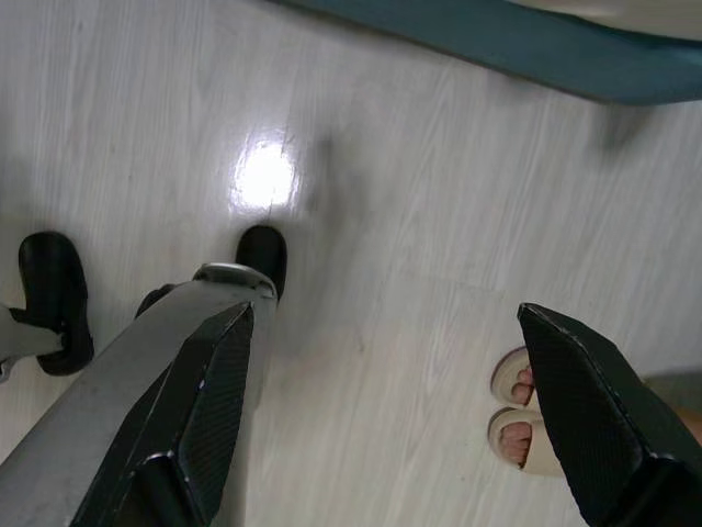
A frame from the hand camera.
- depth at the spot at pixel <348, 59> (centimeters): 57.9
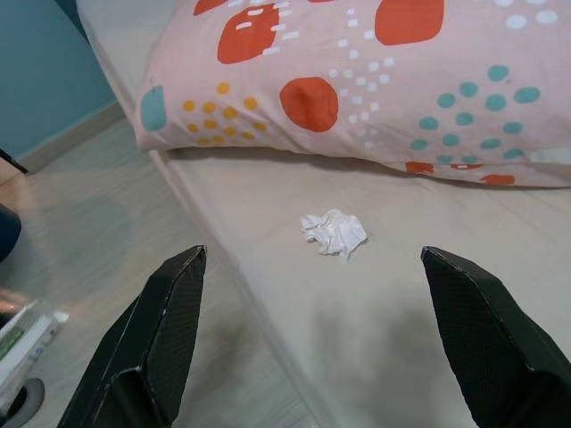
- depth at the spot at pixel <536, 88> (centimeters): 27.5
